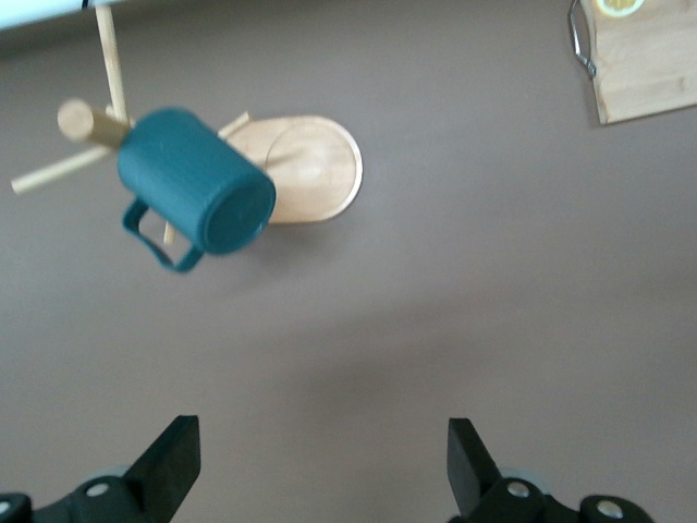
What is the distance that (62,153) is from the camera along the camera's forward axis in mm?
572

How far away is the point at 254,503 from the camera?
1.986ft

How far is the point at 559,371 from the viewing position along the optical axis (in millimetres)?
573

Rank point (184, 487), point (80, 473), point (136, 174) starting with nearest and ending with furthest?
point (184, 487)
point (136, 174)
point (80, 473)

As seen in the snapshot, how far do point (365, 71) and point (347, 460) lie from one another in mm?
532

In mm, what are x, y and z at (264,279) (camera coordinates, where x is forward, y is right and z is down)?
(578, -120, 18)

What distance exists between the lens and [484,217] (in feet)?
1.837

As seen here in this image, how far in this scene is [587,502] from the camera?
0.098m

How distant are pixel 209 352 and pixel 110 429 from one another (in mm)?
189

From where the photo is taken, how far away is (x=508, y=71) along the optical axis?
0.543m

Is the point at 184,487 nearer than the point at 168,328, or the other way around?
the point at 184,487

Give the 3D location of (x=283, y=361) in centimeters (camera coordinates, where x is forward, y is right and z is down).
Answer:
(58.6, -9.5, 13.2)

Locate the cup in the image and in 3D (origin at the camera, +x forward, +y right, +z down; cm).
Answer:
(195, 193), at (29.2, -10.8, -5.0)

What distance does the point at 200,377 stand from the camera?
23.32 inches

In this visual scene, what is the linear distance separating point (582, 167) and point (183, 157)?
1.619 ft

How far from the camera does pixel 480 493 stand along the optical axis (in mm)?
114

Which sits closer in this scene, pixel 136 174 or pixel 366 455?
pixel 136 174

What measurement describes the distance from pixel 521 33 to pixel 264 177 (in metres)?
0.431
